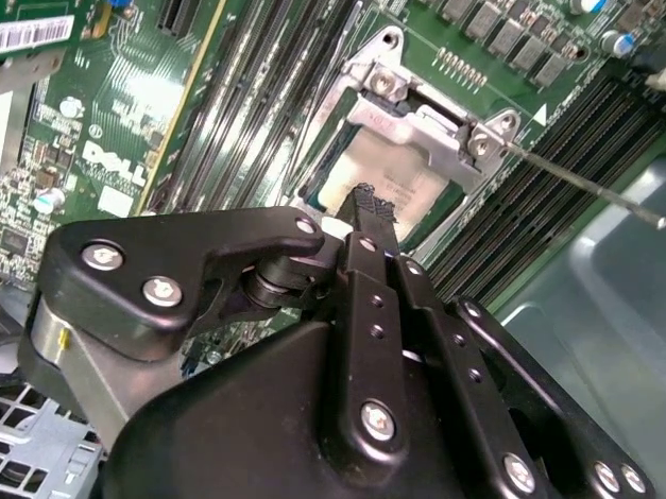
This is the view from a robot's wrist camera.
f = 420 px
Which has the lower depth value, the point at (231,300) or the thin metal lever located at (576,182)?

the point at (231,300)

is the point at (301,475) behind the point at (46,439) depth-wise
Reply YES or NO.

NO

The point at (129,253) and the point at (432,319): which one is nearer to the camera?

the point at (129,253)

Where along the depth axis is the point at (237,216), counting from the camera?

0.102 m

Report the depth value at the point at (360,374).

0.069 m

